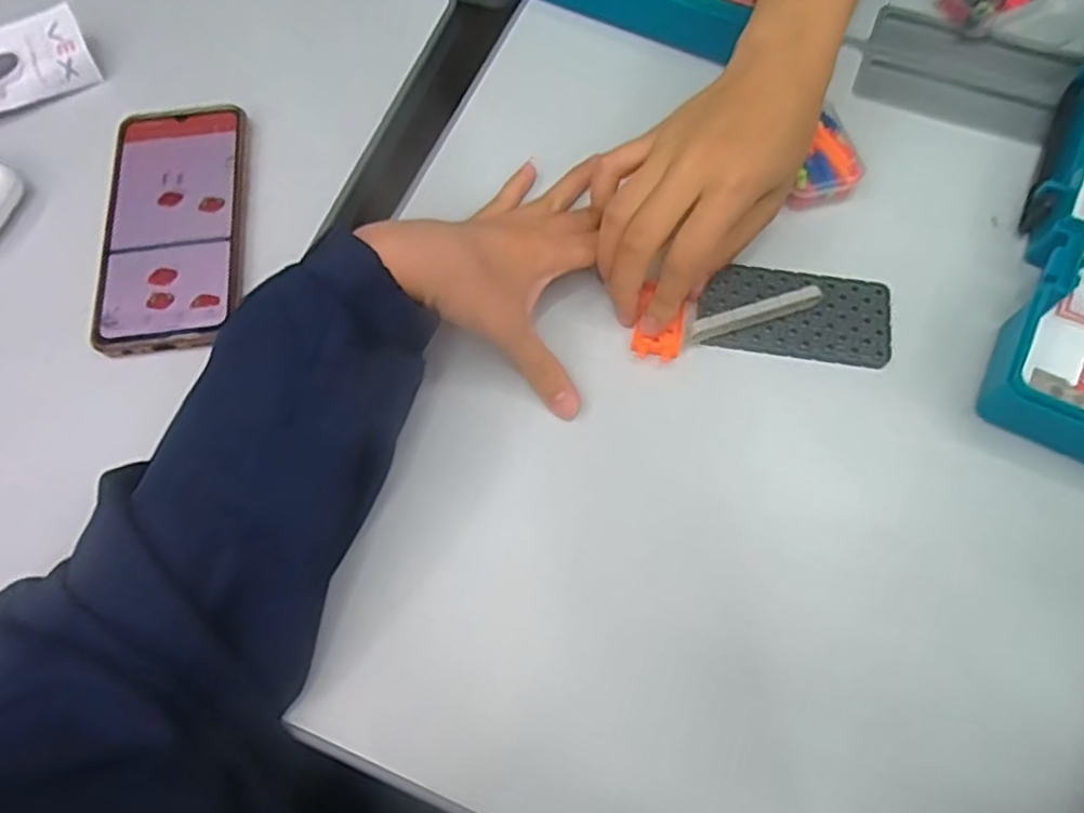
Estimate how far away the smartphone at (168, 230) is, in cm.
41.0
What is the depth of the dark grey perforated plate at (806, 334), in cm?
38.1
